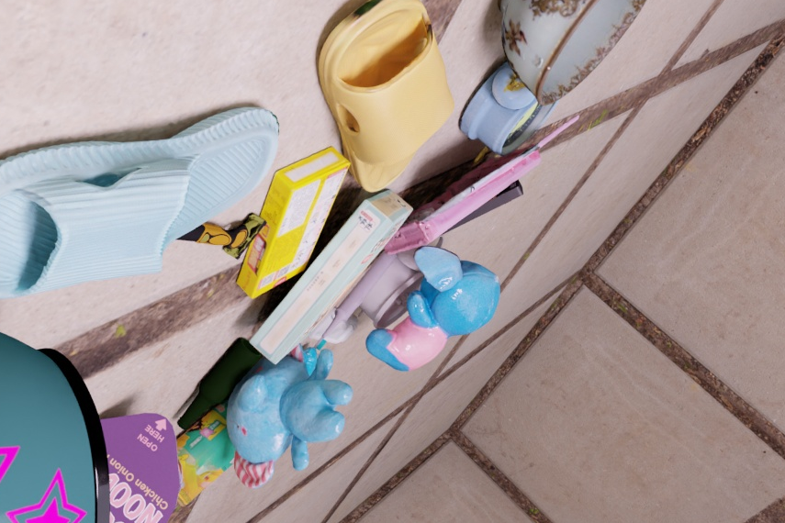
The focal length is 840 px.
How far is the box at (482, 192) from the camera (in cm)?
100.9
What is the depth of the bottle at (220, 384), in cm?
93.8
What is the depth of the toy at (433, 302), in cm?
109.0
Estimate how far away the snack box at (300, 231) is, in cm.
78.0
